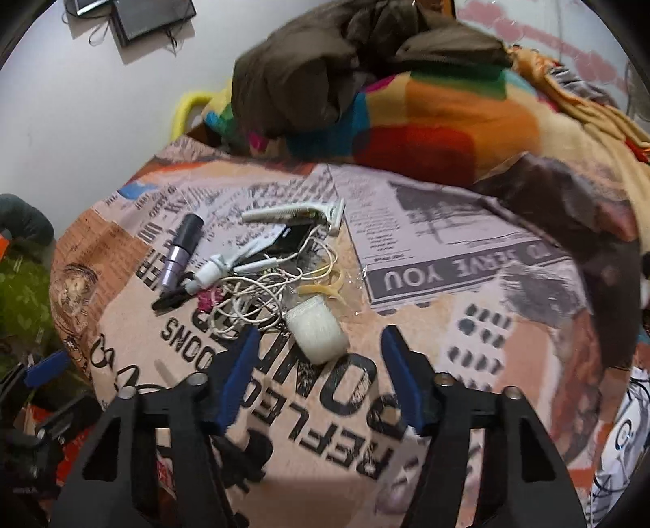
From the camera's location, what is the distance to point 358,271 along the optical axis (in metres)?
0.188

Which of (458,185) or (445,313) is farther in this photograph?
(458,185)

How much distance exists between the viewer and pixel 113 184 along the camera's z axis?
0.827 m

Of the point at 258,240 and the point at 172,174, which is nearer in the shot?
the point at 258,240

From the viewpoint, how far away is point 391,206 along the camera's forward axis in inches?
8.68

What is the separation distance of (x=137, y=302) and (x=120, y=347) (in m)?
0.055

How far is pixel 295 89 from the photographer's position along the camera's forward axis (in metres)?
0.227

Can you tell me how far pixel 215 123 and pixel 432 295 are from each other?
0.670 meters

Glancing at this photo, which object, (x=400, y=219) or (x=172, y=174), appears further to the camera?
(x=172, y=174)

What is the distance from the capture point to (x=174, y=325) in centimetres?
19.5

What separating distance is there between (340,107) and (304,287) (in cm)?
23.4

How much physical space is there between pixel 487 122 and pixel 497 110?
3.4 centimetres

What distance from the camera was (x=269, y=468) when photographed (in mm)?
117

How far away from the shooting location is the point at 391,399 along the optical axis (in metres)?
0.131

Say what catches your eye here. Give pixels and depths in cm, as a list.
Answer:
- white cap (317,333): 13.2 cm
- printed cloth (427,325): 15.2 cm

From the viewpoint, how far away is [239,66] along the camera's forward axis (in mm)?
252

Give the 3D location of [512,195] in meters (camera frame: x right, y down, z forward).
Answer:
(0.225, -0.084, 0.214)

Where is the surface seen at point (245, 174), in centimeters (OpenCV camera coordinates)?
(-9.8, -12.9, 31.8)
